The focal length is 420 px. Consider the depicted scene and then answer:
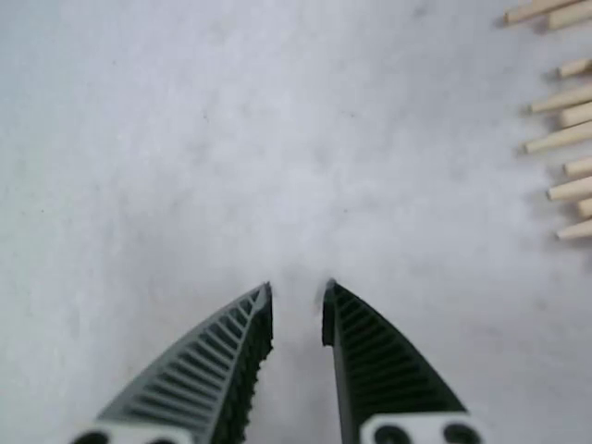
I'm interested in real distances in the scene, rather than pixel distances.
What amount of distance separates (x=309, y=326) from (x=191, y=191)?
75 millimetres

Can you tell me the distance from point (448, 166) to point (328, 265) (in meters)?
0.052

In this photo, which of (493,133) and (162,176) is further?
(162,176)

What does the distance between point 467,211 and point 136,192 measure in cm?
13.5

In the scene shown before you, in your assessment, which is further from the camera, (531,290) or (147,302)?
(147,302)

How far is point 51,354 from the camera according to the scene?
18.6cm

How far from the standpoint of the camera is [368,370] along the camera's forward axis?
0.092 m

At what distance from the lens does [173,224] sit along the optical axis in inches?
6.87

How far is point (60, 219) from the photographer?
0.648 ft

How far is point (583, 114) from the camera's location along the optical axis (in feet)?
0.413

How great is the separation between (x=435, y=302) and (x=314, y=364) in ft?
0.150

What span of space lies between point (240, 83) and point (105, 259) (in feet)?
0.315

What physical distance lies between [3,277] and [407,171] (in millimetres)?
197

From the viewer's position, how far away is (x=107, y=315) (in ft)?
0.583

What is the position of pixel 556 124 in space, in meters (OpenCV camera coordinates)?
(0.081, -0.031, 0.130)

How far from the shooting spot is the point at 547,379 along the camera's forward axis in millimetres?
119

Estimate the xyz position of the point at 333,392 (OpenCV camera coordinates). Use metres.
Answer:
(0.012, 0.056, 0.139)

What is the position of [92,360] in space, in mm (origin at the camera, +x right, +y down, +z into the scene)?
(-86, 57, 177)

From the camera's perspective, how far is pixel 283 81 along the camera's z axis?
0.167 meters

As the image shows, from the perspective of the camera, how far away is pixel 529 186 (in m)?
0.129

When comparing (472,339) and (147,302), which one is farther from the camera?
(147,302)
